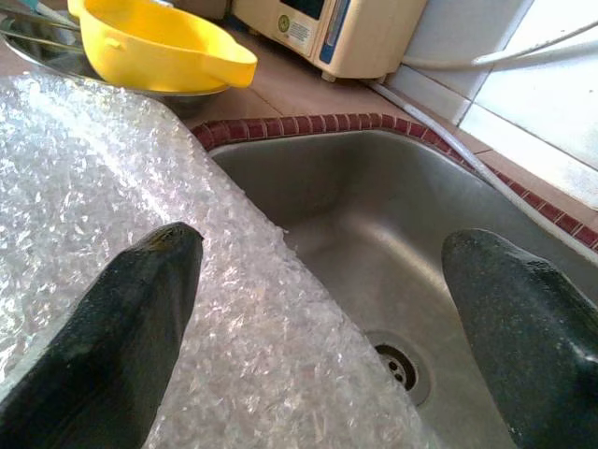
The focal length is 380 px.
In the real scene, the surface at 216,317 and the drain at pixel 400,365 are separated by 12 in, point to point.
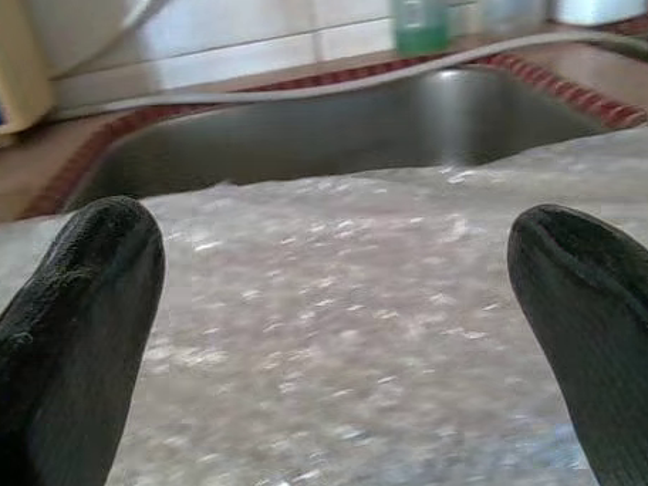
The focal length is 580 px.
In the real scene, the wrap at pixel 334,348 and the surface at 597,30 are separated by 22 in, point to point.
